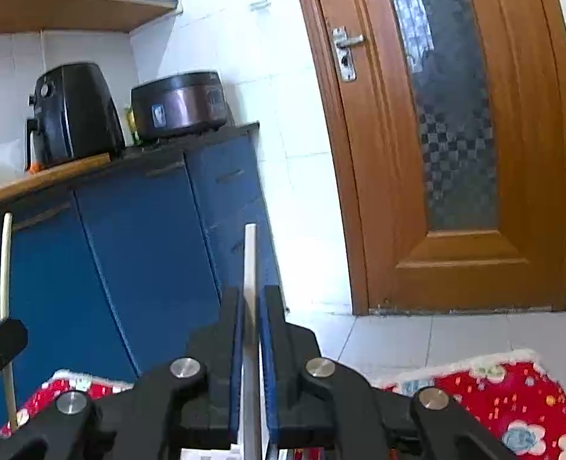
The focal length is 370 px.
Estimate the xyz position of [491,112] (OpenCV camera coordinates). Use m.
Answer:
(0.659, -0.349, 0.976)

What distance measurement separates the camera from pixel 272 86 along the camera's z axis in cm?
122.6

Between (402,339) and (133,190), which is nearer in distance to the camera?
(133,190)

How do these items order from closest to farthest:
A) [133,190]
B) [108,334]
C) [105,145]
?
[108,334] → [133,190] → [105,145]

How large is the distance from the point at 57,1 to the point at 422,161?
1252mm

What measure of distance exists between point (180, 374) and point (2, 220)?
2.082 feet

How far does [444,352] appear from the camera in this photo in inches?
42.98

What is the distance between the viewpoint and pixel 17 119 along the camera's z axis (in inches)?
36.52

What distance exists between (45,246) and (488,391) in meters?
0.716

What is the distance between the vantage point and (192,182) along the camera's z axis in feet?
3.305

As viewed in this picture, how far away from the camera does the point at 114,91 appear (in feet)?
4.283

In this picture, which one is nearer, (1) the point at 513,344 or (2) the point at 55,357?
(2) the point at 55,357

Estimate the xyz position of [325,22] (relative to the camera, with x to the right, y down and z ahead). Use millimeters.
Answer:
(153, -671, 1065)

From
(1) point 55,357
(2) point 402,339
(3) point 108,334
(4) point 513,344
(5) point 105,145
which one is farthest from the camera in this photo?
(2) point 402,339

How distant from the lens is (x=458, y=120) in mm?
1034

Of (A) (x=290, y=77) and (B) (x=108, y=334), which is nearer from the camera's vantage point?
(B) (x=108, y=334)

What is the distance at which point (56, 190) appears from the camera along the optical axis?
0.612m

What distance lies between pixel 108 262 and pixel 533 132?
4.058 ft

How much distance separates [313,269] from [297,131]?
53.2cm

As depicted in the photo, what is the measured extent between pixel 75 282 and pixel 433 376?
2.162 feet

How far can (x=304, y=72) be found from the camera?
116.6 cm

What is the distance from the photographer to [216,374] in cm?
8.0

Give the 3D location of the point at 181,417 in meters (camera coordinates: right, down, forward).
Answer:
(-0.020, 0.040, 0.069)
